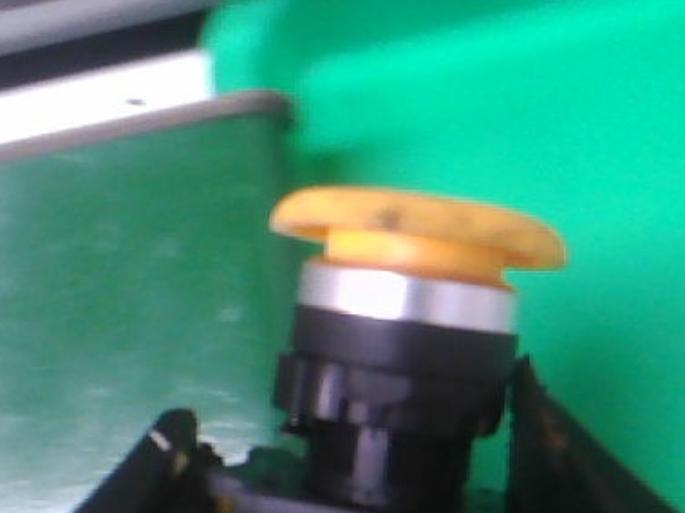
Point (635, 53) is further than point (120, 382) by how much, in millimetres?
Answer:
about 82 millimetres
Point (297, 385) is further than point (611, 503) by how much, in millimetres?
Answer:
about 23 millimetres
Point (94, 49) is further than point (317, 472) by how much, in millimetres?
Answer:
about 173 millimetres
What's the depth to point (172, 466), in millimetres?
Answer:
about 96 millimetres
